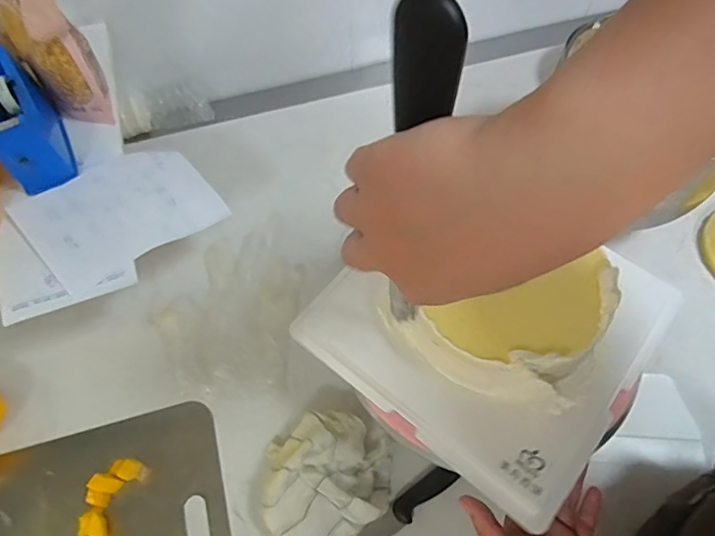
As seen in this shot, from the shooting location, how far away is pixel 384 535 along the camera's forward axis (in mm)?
522

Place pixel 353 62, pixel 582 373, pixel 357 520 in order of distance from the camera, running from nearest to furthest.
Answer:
pixel 582 373 < pixel 357 520 < pixel 353 62

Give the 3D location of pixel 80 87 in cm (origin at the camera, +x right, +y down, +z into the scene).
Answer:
(-30.1, -19.6, 55.9)

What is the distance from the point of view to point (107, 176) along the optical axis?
1.850 feet

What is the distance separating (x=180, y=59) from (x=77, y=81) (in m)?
0.286

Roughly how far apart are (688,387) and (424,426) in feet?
1.219

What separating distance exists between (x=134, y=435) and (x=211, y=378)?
10.5 cm

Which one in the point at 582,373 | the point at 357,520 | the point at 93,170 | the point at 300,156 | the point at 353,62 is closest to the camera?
the point at 582,373

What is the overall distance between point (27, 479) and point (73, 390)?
104 mm

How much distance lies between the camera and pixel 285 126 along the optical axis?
2.622 feet

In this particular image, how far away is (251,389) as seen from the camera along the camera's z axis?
600 mm

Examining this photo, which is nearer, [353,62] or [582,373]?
[582,373]

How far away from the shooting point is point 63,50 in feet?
1.750

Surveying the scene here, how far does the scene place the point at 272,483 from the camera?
50.4cm

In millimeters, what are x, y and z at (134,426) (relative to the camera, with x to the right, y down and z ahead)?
(-258, 184, 585)

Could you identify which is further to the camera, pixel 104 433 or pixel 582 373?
pixel 104 433

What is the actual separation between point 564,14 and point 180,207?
797 mm

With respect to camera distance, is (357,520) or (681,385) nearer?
(357,520)

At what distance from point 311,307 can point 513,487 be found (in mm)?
237

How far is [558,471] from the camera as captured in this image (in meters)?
0.410

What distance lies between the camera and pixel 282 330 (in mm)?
625

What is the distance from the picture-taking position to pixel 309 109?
0.804 m

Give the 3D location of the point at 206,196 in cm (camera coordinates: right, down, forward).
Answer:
(-17.1, -8.1, 57.8)
